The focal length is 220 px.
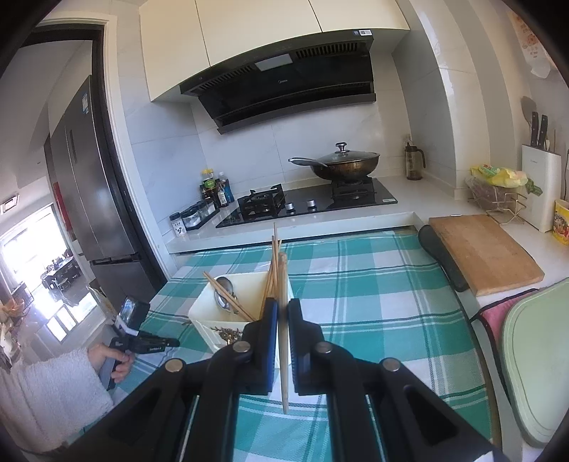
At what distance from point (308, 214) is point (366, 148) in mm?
621

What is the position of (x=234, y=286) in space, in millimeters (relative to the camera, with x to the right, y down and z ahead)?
(-91, 81, 422)

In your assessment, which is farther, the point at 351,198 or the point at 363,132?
the point at 363,132

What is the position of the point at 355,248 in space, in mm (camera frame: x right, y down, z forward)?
(223, 7, 624)

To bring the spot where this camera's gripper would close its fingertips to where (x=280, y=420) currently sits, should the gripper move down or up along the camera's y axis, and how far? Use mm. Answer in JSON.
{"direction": "down", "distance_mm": 223}

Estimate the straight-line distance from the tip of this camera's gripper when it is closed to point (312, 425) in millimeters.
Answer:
246

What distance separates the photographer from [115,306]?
4.508 feet

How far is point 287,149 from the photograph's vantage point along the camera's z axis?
116.8 cm

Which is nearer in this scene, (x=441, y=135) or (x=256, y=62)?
(x=441, y=135)

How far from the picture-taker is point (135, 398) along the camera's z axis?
0.045 m

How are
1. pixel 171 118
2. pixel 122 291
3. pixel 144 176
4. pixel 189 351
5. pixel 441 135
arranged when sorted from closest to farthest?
pixel 189 351, pixel 441 135, pixel 144 176, pixel 171 118, pixel 122 291

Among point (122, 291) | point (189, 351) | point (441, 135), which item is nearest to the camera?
point (189, 351)

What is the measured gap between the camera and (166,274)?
3.069 feet

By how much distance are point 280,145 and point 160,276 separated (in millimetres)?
959

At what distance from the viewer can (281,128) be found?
111.3 centimetres

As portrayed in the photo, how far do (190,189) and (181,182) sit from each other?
8.0 centimetres

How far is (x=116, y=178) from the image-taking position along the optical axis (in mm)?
733

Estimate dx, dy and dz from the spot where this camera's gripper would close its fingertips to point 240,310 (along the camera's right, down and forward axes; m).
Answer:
(-0.075, 0.083, 0.256)

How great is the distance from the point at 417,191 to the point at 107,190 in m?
1.428

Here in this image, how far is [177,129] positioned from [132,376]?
1.207m

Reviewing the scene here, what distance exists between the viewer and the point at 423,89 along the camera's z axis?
60.8 cm

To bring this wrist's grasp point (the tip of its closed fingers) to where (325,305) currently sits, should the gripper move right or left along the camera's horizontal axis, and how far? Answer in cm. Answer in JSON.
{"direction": "right", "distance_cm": 9.5}

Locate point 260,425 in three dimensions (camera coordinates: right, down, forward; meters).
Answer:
(-0.030, 0.269, 0.245)

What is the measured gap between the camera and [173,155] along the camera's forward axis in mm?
1001

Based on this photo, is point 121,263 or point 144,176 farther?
point 121,263

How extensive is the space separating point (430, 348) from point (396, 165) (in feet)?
3.564

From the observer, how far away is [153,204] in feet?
2.853
